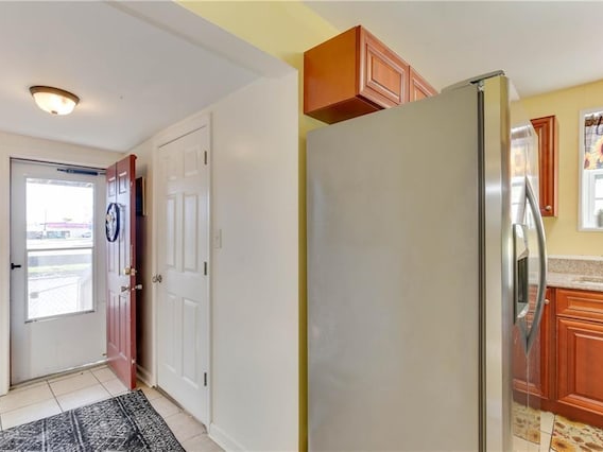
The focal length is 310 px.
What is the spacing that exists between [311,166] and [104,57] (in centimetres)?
117

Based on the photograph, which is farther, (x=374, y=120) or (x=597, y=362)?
(x=597, y=362)

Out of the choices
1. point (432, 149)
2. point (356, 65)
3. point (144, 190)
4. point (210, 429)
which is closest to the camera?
point (432, 149)

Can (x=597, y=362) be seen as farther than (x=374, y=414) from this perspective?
Yes

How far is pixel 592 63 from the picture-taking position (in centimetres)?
213

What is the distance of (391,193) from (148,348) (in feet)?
8.92

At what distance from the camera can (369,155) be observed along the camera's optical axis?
117 centimetres

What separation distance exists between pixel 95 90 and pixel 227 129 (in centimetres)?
83

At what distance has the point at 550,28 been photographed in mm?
1716

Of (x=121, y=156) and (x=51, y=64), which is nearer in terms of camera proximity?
(x=51, y=64)

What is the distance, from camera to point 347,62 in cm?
135

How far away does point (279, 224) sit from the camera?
1576mm

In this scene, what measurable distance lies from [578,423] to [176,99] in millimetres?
3410

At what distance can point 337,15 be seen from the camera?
5.11ft

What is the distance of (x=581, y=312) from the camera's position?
2134mm

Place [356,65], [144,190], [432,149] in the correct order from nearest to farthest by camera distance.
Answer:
[432,149] → [356,65] → [144,190]

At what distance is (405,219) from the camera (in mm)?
1069

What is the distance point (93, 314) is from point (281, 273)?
272 centimetres

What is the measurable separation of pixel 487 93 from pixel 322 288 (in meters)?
0.89

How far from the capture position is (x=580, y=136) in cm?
252

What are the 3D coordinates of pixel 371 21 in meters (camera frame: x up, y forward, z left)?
(1.02, 1.58, -0.34)

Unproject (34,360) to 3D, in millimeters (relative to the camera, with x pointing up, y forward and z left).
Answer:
(-1257, 2799, 2501)

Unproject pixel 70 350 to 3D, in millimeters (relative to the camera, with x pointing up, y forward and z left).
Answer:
(-1245, 3003, 2307)
